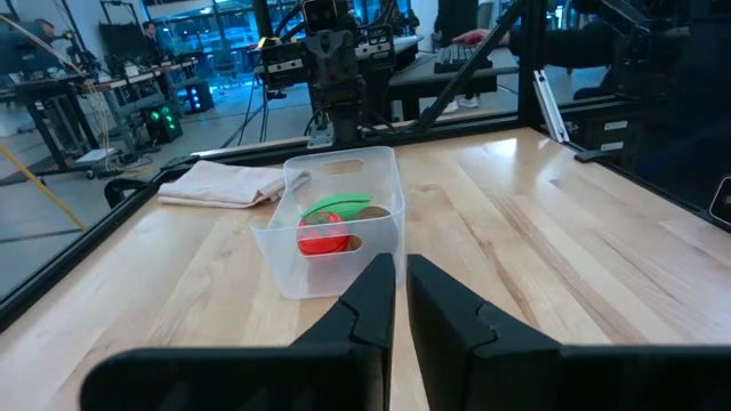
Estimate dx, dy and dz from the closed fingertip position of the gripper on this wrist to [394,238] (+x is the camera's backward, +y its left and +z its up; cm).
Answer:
(-21.6, -1.3, -0.6)

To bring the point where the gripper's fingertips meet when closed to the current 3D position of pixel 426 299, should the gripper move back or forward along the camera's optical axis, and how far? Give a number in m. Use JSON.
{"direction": "back", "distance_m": 0.028}

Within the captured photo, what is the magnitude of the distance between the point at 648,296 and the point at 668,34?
0.639 meters

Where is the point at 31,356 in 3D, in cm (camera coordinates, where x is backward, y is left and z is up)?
(-33.0, 30.3, -13.3)

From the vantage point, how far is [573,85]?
2.870 ft

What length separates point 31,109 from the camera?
3.370m

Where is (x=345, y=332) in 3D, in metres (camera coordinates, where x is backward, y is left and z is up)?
(-0.062, 0.004, -0.021)

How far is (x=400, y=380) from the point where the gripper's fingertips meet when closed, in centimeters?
18.2

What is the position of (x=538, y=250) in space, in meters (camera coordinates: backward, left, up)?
(-0.372, -0.172, -0.042)

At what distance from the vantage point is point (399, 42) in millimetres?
1219

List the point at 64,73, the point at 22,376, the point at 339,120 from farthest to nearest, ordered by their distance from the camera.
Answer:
the point at 64,73, the point at 339,120, the point at 22,376

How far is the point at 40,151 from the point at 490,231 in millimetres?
5187

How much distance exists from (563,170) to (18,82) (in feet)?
14.631

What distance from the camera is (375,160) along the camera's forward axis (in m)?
0.486

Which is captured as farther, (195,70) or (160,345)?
(195,70)

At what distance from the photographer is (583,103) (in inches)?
30.03

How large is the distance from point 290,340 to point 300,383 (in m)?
0.294

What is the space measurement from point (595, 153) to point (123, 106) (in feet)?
15.051

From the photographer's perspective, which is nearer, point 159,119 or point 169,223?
point 169,223

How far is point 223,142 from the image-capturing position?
12.021 ft

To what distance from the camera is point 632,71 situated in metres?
0.740

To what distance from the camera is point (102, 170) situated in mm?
3714

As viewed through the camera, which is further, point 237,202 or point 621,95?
point 621,95

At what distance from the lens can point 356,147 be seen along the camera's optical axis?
0.730 meters

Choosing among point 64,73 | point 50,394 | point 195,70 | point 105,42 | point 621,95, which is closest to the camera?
point 50,394

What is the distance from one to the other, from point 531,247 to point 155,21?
504.8 cm

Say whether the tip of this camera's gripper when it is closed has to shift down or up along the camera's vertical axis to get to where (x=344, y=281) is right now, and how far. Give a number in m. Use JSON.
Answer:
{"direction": "down", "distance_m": 0.049}
